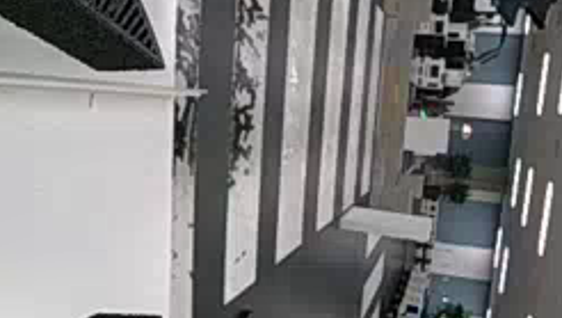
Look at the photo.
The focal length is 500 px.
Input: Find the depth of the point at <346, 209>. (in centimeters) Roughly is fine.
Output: about 512 centimeters
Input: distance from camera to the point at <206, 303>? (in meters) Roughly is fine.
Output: about 2.39 meters
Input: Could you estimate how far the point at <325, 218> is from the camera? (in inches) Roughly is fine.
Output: about 171 inches
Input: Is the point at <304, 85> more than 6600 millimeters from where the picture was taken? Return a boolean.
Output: false
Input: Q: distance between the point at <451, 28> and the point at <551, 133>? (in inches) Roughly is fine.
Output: about 106 inches
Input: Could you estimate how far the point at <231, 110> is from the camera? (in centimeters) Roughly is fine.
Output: about 247 centimeters
